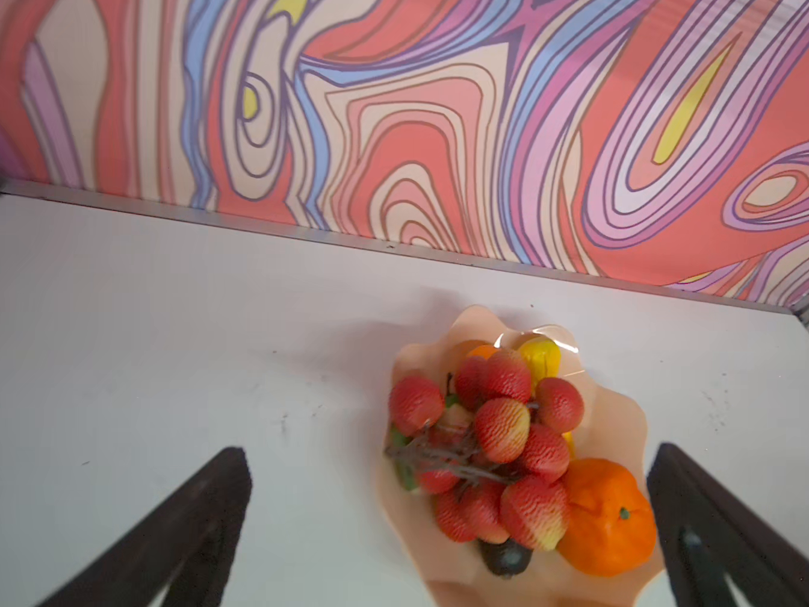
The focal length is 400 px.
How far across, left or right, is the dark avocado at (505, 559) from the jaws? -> About 0.048 m to the right, I think.
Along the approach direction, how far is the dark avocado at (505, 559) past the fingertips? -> 0.103 m along the approach axis.
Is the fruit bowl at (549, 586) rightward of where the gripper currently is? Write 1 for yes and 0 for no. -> 1
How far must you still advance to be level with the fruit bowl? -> Approx. 0.102 m.
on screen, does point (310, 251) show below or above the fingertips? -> In the image, point (310, 251) is above the fingertips.
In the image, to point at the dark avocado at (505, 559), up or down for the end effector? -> Looks like down.
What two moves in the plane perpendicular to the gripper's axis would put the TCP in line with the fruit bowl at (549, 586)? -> The gripper should go 0.084 m to the right and 0.266 m down.
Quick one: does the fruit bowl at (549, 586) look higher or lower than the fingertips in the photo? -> In the photo, the fruit bowl at (549, 586) appears lower than the fingertips.
